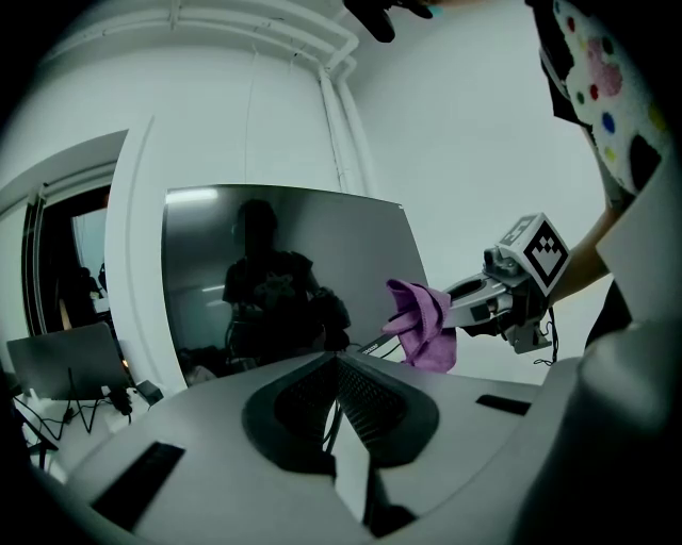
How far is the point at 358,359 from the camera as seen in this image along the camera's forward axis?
0.094 metres

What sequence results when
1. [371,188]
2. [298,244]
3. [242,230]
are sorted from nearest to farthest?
[242,230] < [298,244] < [371,188]

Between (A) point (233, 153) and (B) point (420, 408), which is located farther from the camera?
(A) point (233, 153)

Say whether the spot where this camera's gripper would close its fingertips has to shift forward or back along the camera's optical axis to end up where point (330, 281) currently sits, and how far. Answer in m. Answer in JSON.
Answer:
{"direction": "forward", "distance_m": 0.190}

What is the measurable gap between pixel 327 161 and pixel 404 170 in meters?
0.485

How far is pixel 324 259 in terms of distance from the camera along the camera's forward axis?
0.303 m

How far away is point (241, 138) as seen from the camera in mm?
557

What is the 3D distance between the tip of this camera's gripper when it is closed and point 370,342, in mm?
229

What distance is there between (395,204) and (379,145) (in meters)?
0.810

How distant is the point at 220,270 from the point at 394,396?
0.832 feet

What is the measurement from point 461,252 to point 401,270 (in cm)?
62.8

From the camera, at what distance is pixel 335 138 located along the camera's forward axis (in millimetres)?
842

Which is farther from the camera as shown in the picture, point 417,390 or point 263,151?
point 263,151

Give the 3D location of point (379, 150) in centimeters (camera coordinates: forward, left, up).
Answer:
(95.3, -27.8, 85.1)

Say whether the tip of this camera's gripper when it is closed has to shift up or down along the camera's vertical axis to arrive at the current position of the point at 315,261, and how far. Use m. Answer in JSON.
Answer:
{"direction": "up", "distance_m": 0.073}

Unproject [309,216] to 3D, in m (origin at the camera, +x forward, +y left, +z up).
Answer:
(0.306, 0.060, 0.110)

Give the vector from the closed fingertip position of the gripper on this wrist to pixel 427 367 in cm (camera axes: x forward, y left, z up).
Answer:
(7.3, -11.1, -7.7)

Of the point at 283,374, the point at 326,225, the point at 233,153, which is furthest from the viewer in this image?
the point at 233,153

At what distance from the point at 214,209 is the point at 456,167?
1105 millimetres

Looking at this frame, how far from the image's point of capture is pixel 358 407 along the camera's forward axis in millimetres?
80

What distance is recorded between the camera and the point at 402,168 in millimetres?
892

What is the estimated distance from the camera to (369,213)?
408mm

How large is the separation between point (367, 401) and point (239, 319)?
0.659ft

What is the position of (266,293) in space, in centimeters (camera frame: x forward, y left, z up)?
(23.1, 11.1, -3.3)

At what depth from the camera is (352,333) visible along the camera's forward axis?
0.967 ft

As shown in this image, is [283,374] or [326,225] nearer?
[283,374]

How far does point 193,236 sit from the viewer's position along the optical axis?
18.9 cm
